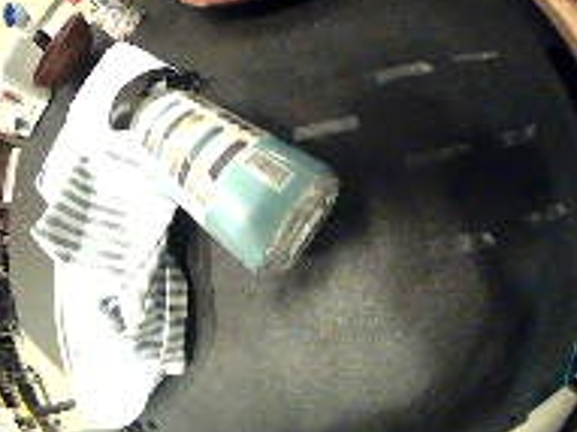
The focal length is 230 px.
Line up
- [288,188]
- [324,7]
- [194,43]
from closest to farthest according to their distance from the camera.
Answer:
[288,188]
[324,7]
[194,43]

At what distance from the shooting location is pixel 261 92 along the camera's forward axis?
185mm

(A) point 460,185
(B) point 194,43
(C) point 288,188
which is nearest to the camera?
(C) point 288,188

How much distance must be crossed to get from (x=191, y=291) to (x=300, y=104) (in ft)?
0.613

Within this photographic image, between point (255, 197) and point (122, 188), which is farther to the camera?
point (122, 188)

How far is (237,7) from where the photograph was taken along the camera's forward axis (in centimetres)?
20.7

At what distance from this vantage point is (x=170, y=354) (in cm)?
15.7

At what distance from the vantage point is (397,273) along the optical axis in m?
0.148

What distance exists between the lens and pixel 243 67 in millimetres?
193

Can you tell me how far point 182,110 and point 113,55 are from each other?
1.094ft

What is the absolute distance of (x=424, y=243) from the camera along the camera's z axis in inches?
5.67

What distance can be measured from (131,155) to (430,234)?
0.242 m

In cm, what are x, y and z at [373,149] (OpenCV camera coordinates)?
(6.3, -4.7, 15.7)

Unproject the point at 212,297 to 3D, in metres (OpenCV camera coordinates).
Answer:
(-0.061, 0.070, 0.182)

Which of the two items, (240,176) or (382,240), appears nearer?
(240,176)

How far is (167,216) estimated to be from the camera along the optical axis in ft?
0.542

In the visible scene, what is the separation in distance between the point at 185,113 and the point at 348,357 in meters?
0.198

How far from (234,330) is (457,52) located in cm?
30.2

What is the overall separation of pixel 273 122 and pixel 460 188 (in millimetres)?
155

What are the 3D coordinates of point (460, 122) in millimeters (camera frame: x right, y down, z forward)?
(134, -63, 139)

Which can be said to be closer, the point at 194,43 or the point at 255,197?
the point at 255,197

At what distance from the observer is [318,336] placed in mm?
158

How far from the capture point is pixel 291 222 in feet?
0.319
